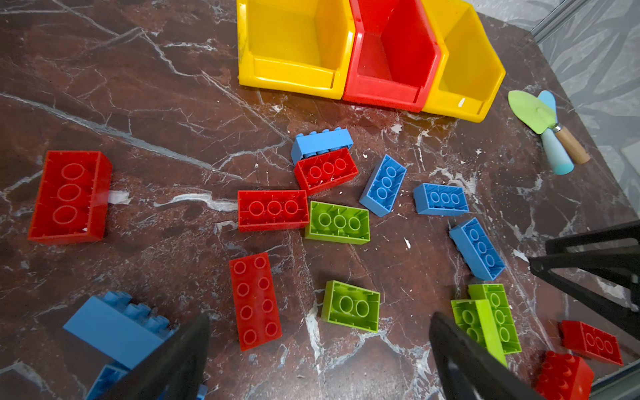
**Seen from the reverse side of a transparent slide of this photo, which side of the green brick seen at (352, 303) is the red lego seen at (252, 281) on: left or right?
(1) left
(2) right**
2

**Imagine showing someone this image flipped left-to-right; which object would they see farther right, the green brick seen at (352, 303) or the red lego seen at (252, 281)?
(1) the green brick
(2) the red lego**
2

